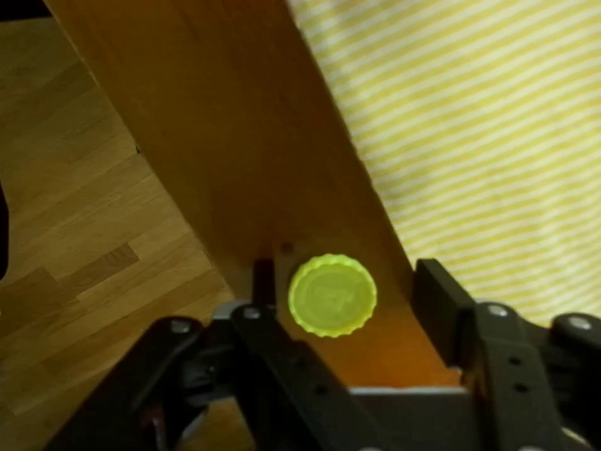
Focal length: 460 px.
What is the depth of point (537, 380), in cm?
9.0
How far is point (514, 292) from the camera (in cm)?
28.7
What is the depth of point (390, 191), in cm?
26.4
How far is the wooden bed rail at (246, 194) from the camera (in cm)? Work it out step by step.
Physical size ≈ 6.3 cm
Edge pixels: (192, 230), (347, 131)
Size in the image = √((347 - 192)² + (230 - 131)²) = 184 px
Distance = focal length × physical size / size in the image = 460 × 6.3 / 184 = 15.8 cm
